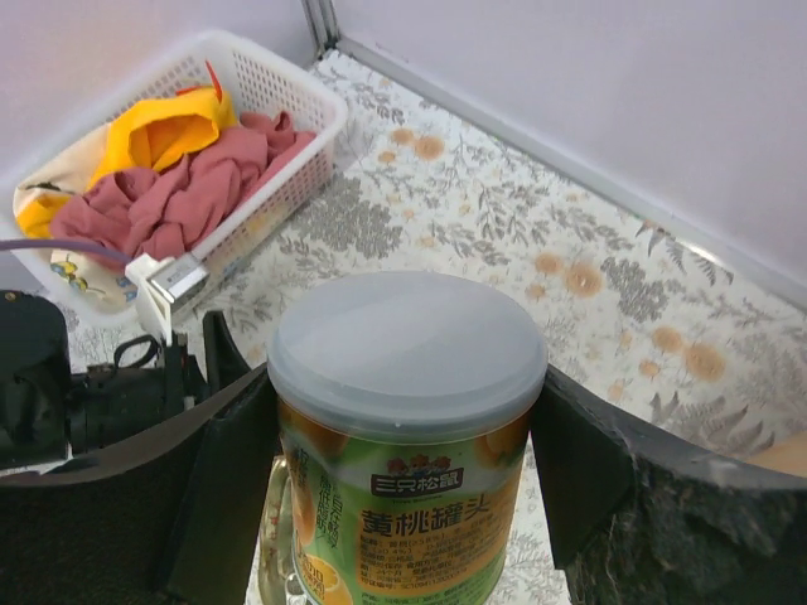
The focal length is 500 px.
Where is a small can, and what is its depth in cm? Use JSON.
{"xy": [407, 372], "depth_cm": 11.0}
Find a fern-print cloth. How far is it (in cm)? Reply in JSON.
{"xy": [668, 334], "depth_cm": 51.5}
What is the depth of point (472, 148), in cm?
63.2
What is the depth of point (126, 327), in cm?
56.2
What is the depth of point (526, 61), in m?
0.553
